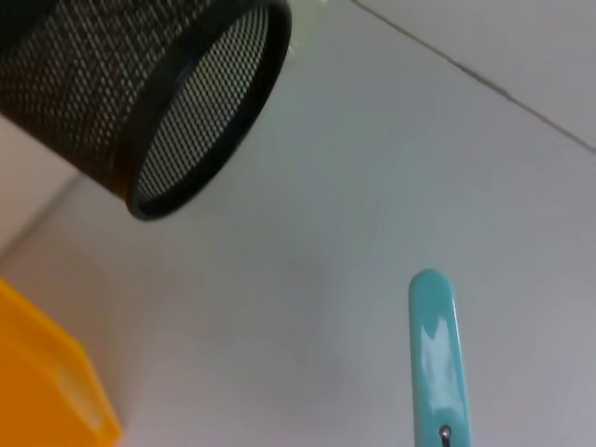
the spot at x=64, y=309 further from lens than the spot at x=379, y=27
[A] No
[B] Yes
[A] No

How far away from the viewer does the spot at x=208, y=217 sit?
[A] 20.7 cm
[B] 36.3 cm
[B] 36.3 cm

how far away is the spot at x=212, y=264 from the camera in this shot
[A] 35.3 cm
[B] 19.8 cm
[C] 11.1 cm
[A] 35.3 cm

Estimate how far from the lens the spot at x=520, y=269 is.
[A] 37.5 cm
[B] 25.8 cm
[A] 37.5 cm

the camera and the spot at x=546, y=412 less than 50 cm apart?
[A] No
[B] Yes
[B] Yes

